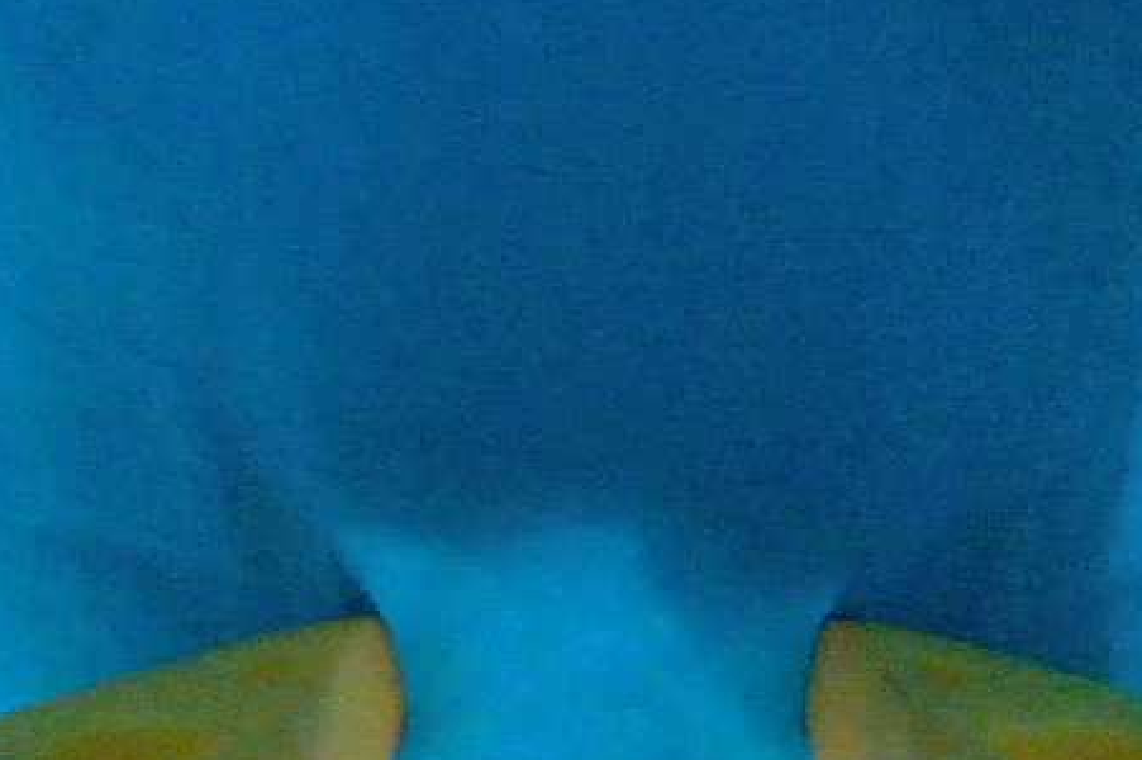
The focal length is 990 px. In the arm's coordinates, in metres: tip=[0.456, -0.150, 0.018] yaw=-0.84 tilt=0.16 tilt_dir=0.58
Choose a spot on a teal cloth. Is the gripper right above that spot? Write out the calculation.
Teal cloth: pixel (596, 713)
Going straight down, the gripper lands at: (595, 667)
Gap right in the picture ~ 0.000 m
Gap up in the picture ~ -0.003 m
Picture right, in the arm's axes = (cos(yaw), sin(yaw)) = (cos(-0.84), sin(-0.84)) = (0.667, -0.745)
Picture up, in the arm's axes = (-sin(yaw), cos(yaw)) = (0.745, 0.667)
Move = gap right * picture right + gap up * picture up = 0.000 * (0.667, -0.745) + (-0.003) * (0.745, 0.667) = (-0.002, -0.002) m
Target = tip + move = (0.456, -0.150) + (-0.002, -0.002) = (0.454, -0.152) m
Distance to move = sqrt((-0.002)**2 + (-0.002)**2) = 0.003 m
Lined up (within 0.02 m)? 0.003 < 0.02, so yes
